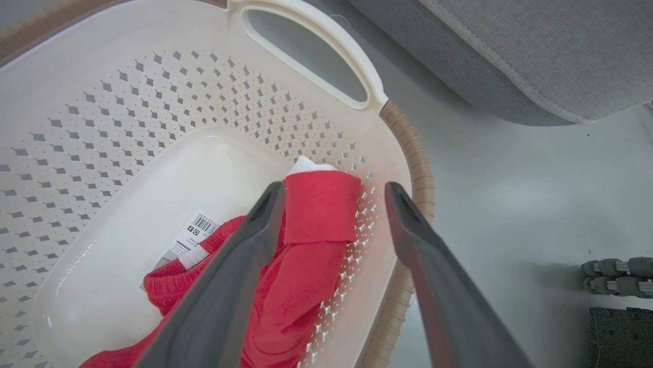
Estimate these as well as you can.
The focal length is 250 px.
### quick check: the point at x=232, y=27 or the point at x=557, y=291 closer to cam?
The point at x=232, y=27

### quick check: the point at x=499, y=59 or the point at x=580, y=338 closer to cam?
The point at x=499, y=59

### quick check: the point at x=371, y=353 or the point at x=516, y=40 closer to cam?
The point at x=371, y=353

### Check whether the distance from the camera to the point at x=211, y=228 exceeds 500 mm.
No

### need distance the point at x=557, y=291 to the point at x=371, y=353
414 mm

